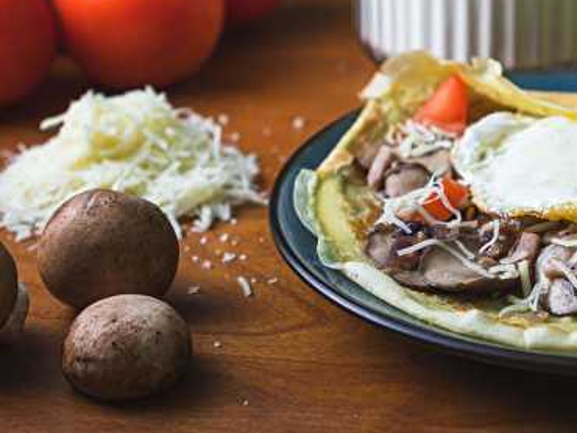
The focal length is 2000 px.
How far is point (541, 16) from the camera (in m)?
0.779
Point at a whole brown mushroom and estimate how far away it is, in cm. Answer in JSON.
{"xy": [106, 248], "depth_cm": 58.1}
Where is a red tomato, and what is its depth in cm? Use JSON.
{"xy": [139, 16], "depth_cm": 77.6}
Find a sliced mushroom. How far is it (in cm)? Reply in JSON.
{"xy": [457, 274], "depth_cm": 57.6}
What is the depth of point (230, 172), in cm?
69.7
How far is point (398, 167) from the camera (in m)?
0.645
